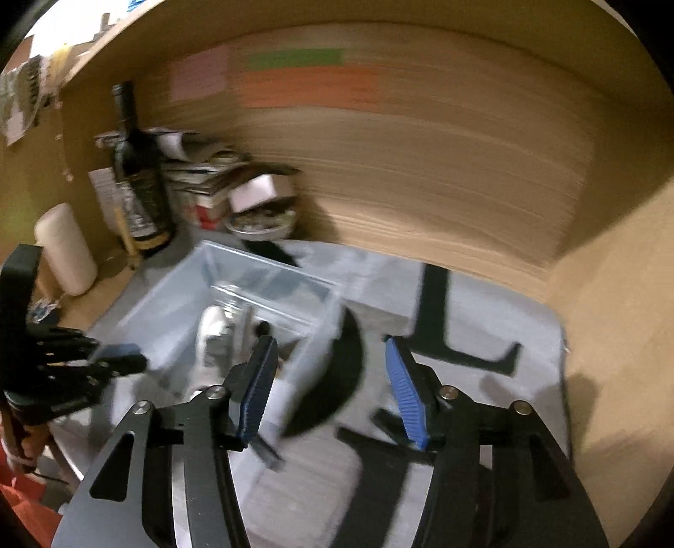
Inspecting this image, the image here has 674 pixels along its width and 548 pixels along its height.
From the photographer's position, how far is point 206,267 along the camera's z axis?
269mm

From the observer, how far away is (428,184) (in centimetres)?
32.1

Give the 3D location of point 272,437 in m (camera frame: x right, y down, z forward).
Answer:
(-0.048, 0.133, 0.186)

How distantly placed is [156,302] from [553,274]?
515 mm

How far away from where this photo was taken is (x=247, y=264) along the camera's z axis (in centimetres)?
25.0

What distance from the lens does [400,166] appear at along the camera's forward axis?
32.0cm

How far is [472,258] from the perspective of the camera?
35.9cm

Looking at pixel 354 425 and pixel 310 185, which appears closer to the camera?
pixel 354 425

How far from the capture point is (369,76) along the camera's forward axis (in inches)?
10.00

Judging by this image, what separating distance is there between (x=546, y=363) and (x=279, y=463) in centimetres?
31.2

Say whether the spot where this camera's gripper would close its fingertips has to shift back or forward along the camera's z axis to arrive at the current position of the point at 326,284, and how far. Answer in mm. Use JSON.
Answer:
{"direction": "forward", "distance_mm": 94}

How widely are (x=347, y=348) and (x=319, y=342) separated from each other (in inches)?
2.16

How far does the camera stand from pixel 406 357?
99 millimetres

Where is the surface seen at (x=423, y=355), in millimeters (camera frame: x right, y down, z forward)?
(98, 79, 253)

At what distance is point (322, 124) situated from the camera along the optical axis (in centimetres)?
31.7

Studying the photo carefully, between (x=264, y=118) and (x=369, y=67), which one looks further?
(x=264, y=118)

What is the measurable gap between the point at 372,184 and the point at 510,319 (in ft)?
0.865

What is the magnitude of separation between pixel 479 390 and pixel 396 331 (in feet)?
0.376

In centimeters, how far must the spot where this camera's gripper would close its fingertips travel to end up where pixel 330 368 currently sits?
12.2

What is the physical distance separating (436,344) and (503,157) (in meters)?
0.254

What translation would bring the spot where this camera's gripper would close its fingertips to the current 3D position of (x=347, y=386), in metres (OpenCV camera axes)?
(0.016, 0.063, 0.098)

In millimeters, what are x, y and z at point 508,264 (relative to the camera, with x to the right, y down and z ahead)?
(279, -23, 338)

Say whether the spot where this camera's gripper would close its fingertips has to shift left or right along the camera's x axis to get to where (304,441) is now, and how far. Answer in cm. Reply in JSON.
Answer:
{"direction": "left", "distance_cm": 2.2}

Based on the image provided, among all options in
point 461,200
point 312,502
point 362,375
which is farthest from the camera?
point 461,200

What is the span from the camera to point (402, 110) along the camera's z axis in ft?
0.889

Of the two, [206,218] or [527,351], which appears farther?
[206,218]

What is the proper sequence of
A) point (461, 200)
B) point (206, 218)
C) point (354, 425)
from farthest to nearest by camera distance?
point (206, 218) → point (461, 200) → point (354, 425)
